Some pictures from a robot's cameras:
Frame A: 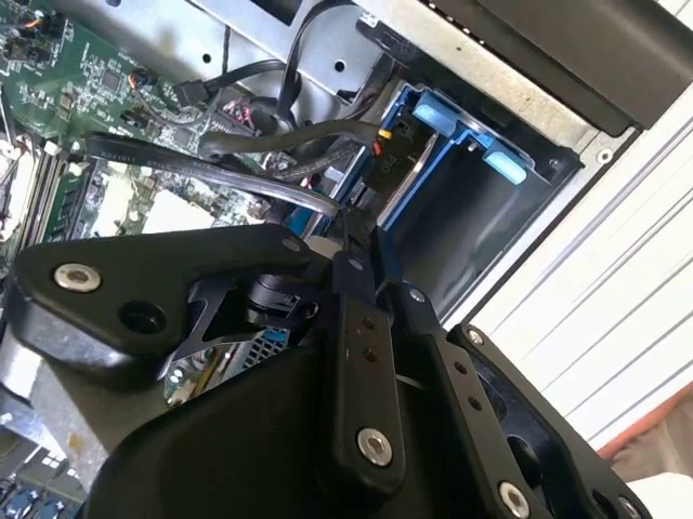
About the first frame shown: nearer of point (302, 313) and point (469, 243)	Point (302, 313).
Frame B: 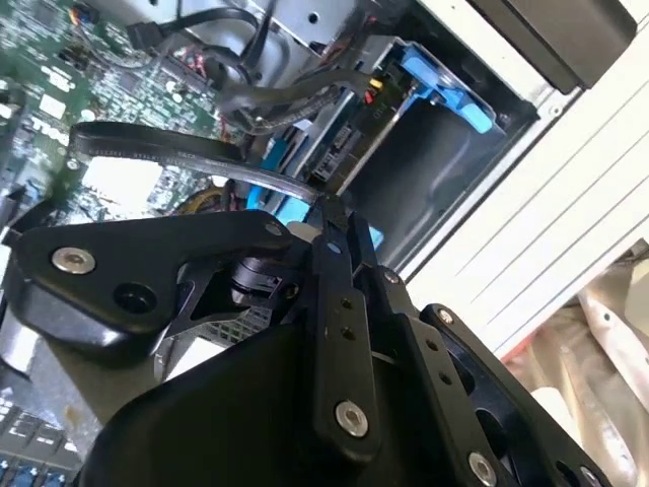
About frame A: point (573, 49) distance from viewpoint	129 millimeters.
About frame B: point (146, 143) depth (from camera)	136 millimeters.
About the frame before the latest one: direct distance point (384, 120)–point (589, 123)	69 millimeters.
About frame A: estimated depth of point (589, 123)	139 millimeters.
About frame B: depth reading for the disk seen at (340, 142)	181 millimeters.
